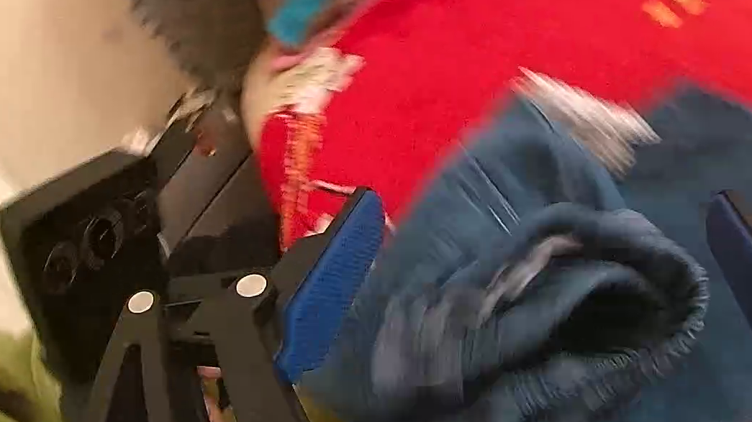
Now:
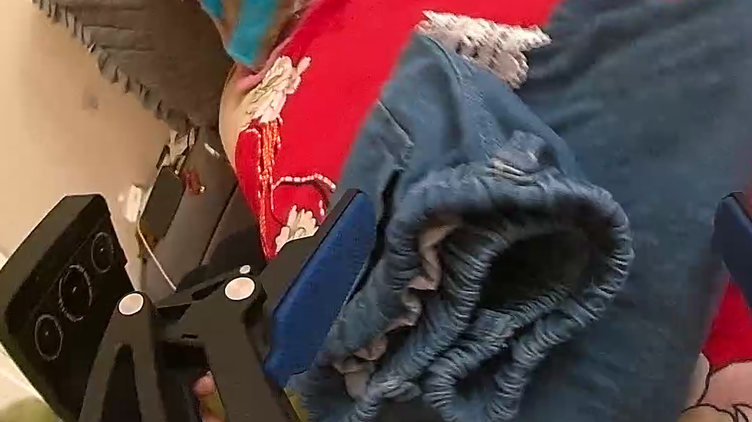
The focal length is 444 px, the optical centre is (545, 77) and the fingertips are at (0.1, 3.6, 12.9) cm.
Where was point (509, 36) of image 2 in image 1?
[616, 121]
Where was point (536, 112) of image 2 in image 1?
[627, 200]
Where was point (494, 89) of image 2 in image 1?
[596, 174]
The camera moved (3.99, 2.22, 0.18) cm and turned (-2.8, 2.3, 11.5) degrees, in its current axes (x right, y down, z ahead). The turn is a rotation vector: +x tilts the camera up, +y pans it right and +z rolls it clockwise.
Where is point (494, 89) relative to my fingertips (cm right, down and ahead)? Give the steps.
Same point in image 1: (596, 174)
Lens distortion: small
With the camera's turn undone = (596, 174) rotated by (2.8, -2.3, -11.5) degrees = (594, 141)
Parallax in x = 594 - 494 = 100 px
Pixels from centre = 594 - 545 = 49 px
Depth = (focal length * move right - pixels from centre * move ahead) / parallax = (444 * 3.99 - 49 * 0.18) / 100 = (1771.56 - 8.82) / 100 = 1762.74 / 100 = 17.6 cm
Right of the camera = (x - centre x) * depth / focal length = (494 - 545) * 17.6 / 444 = -2.0 cm
Down from the camera = (y - centre y) * depth / focal length = (89 - 77) * 17.6 / 444 = 0.5 cm
From the fingertips = (right, down, depth) - fingertips = (-2.0, 0.5, 17.6) - (0.1, 3.6, 12.9) = (-2.1, -3.1, 4.7) cm
If I closed now, would that point be between the fingertips? no
